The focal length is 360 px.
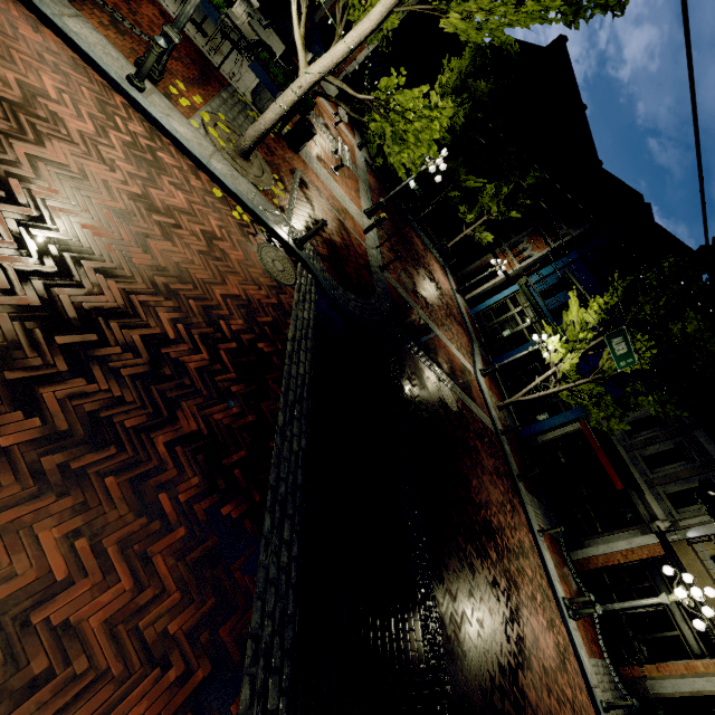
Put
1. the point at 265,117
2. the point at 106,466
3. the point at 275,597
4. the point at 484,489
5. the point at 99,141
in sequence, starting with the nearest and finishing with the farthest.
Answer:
the point at 106,466 < the point at 275,597 < the point at 99,141 < the point at 265,117 < the point at 484,489

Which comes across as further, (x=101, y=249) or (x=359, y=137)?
(x=359, y=137)

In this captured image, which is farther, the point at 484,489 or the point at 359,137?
the point at 359,137

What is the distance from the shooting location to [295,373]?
5.88m

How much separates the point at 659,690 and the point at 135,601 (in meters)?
17.0

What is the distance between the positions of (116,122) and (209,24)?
7880 mm

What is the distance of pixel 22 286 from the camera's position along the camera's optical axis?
3.25 meters

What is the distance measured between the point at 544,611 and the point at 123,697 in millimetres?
10887

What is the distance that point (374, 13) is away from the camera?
5.92 meters

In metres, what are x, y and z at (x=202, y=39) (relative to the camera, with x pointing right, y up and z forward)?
(-4.02, 8.25, 9.28)

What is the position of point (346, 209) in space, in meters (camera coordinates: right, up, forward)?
(-0.38, 5.23, 12.63)

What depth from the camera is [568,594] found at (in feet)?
38.8

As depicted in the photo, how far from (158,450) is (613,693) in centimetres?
1507

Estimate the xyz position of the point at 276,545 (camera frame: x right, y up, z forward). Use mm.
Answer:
(-919, -2135, 4055)

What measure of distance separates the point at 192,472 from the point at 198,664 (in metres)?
1.59

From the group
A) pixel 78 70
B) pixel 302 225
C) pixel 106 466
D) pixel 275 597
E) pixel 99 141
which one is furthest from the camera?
pixel 302 225

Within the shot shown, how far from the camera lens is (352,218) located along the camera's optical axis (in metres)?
12.7

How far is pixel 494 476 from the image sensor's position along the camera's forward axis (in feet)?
39.2

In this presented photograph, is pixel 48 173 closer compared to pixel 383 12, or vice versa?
pixel 48 173

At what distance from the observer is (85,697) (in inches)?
93.3

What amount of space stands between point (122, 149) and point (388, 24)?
18.4 feet

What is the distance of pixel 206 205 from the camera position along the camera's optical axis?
614cm

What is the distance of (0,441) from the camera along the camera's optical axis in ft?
8.63
